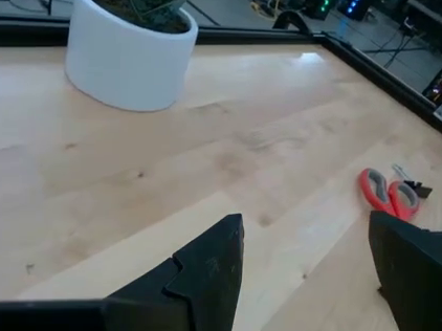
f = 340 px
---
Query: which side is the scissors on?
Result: right
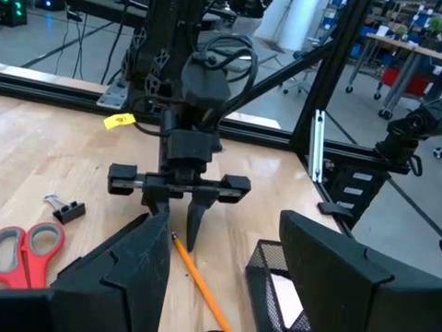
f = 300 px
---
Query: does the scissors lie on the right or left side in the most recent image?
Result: left
